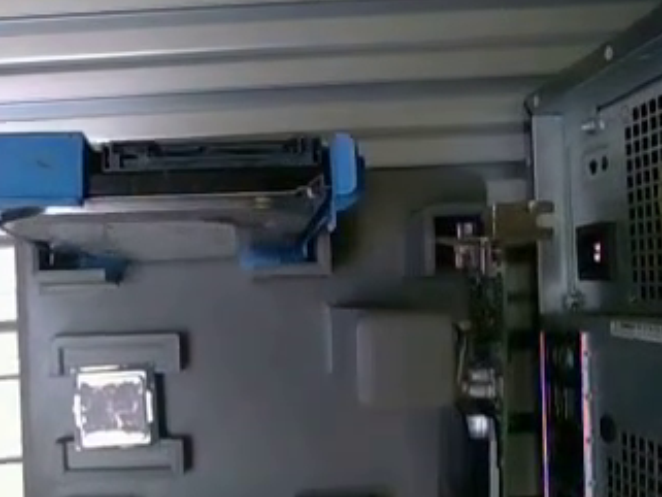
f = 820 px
<question>Which is the closer of the two, the metal bracket at (516, 221) or the spot at pixel (324, 3)? Answer in a sentence.</question>
<answer>The metal bracket at (516, 221) is the nearer one.</answer>
<question>What distance separates the spot at pixel (642, 314) from the camera? Tell me briefly.</question>
<answer>Somewhere near 30.6 cm.</answer>
<question>What's the distance to the spot at pixel (184, 180) from the camera position? Tell me briefly.</question>
<answer>22.3 cm.</answer>
